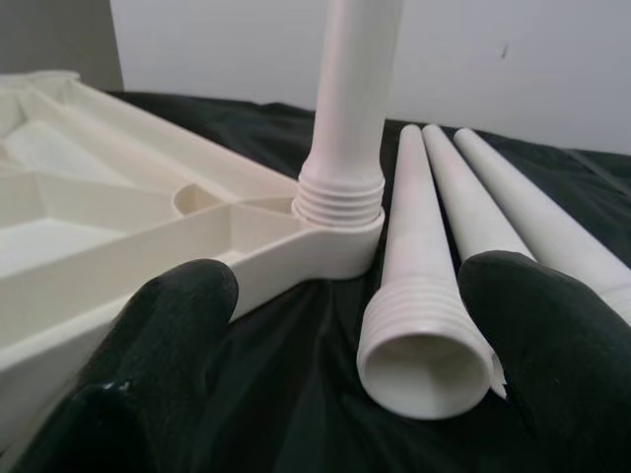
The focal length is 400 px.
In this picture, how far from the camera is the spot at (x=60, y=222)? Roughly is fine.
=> Approx. 25 centimetres
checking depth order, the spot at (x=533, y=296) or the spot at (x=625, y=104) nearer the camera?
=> The spot at (x=533, y=296)
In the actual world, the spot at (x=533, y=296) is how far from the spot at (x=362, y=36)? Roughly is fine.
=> Approx. 12 centimetres
